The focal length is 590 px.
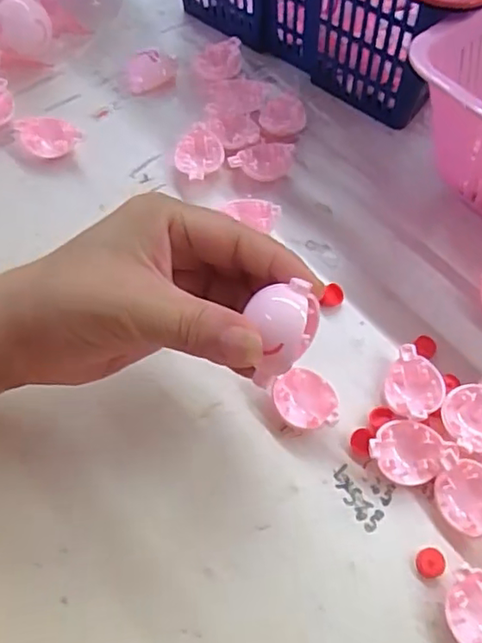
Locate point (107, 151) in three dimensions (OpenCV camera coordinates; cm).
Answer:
(-8.3, -10.7, 37.4)

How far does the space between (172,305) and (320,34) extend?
24.0 cm

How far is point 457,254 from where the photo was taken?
1.113 ft

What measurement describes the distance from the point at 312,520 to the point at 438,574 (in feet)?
0.196

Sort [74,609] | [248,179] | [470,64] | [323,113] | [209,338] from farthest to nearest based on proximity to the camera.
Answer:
[323,113]
[248,179]
[470,64]
[74,609]
[209,338]

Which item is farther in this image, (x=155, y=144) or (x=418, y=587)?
(x=155, y=144)

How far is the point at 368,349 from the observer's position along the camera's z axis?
1.027 ft

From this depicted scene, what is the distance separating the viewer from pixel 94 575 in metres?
0.266

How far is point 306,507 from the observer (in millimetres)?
279

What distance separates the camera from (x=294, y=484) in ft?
0.926

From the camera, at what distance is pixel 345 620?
0.256 meters

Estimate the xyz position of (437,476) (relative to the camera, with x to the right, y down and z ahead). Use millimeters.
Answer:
(92, 72, 272)

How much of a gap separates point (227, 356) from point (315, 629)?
13.1 cm

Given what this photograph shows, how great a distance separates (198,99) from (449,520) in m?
0.288

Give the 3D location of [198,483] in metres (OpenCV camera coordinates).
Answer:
(-0.019, 0.075, 0.283)

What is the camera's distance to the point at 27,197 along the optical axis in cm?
35.8

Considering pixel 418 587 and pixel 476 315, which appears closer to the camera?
pixel 418 587

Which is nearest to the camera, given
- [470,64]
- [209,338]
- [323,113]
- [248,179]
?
[209,338]

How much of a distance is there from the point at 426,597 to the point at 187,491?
0.116 meters

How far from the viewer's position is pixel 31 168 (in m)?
0.368

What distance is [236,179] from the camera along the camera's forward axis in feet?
1.182

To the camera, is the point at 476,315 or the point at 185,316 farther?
the point at 476,315
